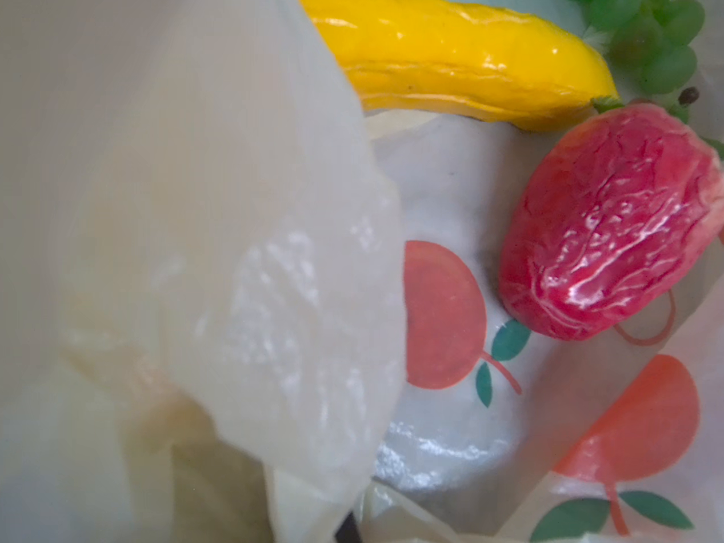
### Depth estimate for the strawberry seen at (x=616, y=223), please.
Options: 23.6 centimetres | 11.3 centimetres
11.3 centimetres

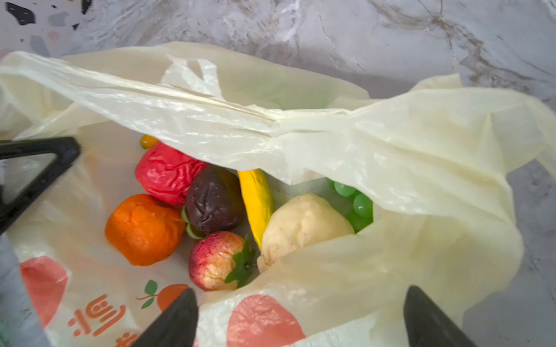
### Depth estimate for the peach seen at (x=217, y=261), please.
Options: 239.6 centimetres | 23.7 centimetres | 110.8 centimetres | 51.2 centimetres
23.7 centimetres

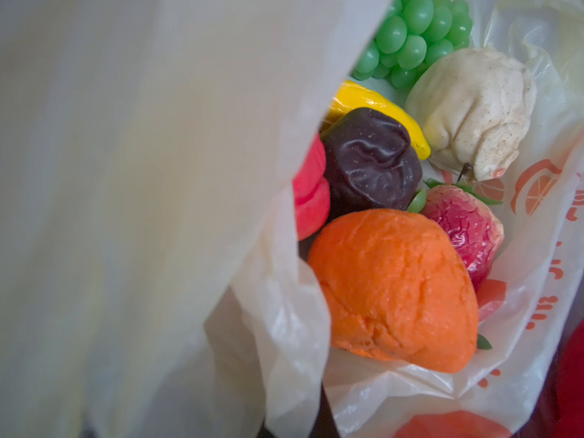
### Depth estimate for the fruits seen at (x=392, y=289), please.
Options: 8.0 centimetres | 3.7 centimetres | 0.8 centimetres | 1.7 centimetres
8.0 centimetres

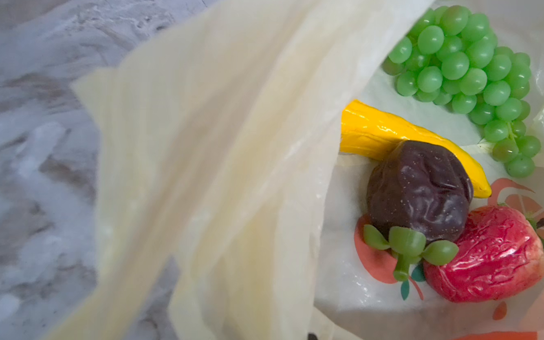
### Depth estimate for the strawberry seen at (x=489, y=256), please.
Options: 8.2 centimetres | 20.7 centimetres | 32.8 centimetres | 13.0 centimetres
13.0 centimetres

